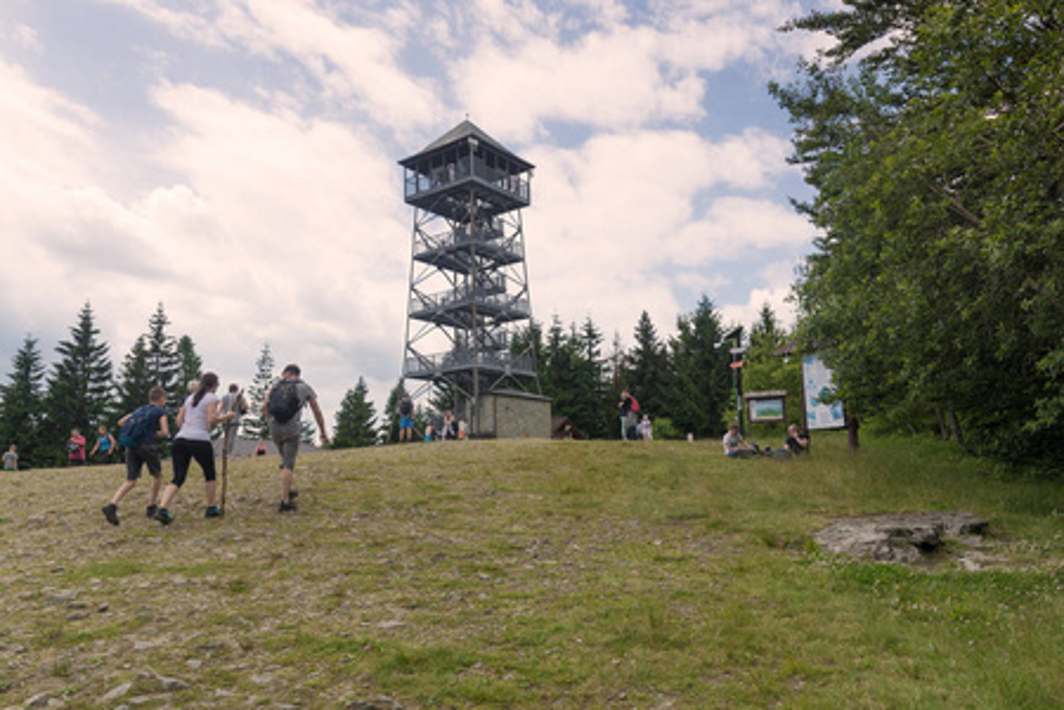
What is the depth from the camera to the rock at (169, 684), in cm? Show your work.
Edges: (156, 681), (188, 686)
Actual size parallel to the image plane ≈ 24.2 cm
Size in pixels = √((188 - 156)² + (686 - 681)²) = 32 px
Focal length ≈ 710 px
Distance = focal length · actual size / size in pixels = 710 · 24.2 / 32 = 536.9 cm
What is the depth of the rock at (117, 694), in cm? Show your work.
Edges: (100, 703), (132, 683)
Actual size parallel to the image plane ≈ 27.1 cm
Size in pixels = √((132 - 100)² + (703 - 683)²) = 38 px
Distance = focal length · actual size / size in pixels = 710 · 27.1 / 38 = 506.3 cm
